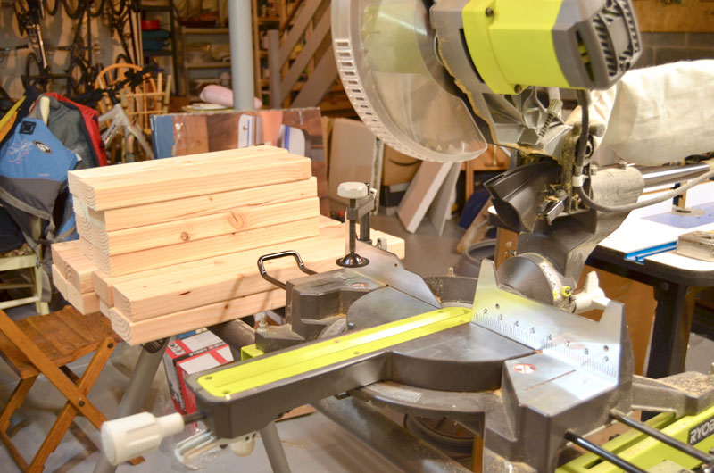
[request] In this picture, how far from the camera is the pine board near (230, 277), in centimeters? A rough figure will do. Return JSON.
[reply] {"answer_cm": 174}
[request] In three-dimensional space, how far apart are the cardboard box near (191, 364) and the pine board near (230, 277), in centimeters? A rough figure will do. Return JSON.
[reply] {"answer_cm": 92}
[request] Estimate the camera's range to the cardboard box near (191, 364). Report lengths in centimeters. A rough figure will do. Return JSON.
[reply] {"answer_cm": 260}
